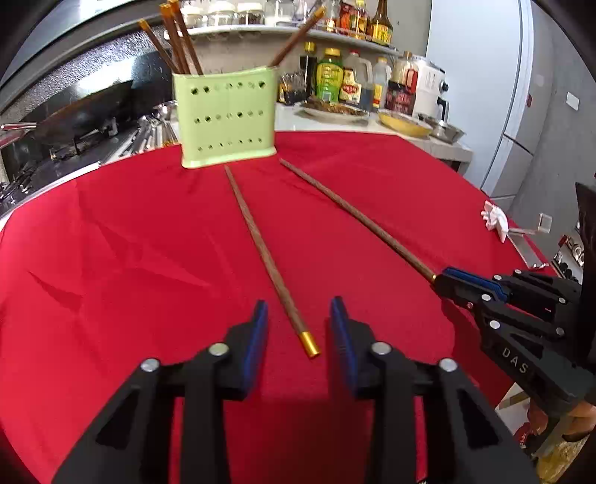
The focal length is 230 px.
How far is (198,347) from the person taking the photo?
12.0cm

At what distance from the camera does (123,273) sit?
0.150 m

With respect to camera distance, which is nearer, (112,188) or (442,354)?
(442,354)

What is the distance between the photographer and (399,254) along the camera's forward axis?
0.193 metres

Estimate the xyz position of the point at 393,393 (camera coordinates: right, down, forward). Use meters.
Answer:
(0.029, 0.042, 0.055)

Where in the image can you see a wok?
(82, 120)

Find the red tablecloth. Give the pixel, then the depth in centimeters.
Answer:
[111,242], 17.1 centimeters

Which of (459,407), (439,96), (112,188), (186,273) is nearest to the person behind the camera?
(459,407)

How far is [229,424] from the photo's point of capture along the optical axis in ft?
0.298

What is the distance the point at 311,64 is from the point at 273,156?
61.6cm

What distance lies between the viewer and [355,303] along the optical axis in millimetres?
153

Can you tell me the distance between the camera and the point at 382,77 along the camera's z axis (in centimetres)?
65.7

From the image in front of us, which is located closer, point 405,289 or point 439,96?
point 405,289

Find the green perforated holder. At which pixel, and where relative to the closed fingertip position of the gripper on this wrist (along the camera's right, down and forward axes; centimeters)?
(227, 120), offset (-9.1, -20.7, 12.6)

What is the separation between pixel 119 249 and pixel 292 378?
185mm

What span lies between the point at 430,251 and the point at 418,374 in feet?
0.536

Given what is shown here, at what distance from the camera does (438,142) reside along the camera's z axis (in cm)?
59.4

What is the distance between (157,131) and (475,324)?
690 millimetres

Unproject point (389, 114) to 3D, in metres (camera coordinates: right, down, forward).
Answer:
(0.277, -0.411, 0.563)

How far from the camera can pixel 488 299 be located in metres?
0.108
